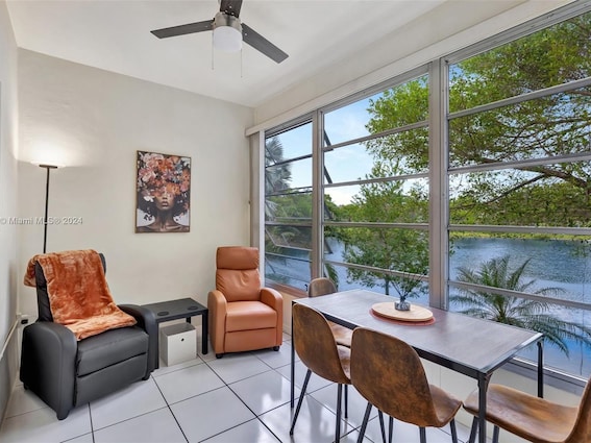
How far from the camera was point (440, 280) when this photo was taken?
226 cm

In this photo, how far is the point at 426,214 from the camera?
240 centimetres

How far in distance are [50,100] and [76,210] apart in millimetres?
1102

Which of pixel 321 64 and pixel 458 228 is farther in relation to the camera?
pixel 321 64

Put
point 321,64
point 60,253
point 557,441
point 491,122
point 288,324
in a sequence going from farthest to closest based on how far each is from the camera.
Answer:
point 288,324, point 321,64, point 60,253, point 491,122, point 557,441

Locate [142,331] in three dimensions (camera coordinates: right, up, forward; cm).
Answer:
(-132, -95, 248)

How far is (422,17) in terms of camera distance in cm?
236

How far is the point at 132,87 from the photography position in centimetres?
329

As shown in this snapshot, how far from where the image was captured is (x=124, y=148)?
3.25 m

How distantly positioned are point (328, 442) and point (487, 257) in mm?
1610

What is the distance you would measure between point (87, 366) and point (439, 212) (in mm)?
2819

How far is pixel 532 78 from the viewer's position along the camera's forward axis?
6.29 ft

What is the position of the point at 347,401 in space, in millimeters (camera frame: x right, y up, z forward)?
(391, -1370, 2270)

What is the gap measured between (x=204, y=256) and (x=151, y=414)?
198 centimetres

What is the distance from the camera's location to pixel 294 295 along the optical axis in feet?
12.0

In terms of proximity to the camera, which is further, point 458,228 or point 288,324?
point 288,324

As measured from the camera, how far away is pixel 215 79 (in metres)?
3.41

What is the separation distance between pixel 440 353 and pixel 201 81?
3532mm

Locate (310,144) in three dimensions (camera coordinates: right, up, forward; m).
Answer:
(0.16, 0.91, 3.50)

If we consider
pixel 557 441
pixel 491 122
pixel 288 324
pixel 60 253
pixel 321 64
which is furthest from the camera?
pixel 288 324

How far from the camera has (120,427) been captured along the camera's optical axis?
1946mm

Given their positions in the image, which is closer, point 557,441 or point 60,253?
point 557,441

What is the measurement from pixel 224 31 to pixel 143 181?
6.91 ft
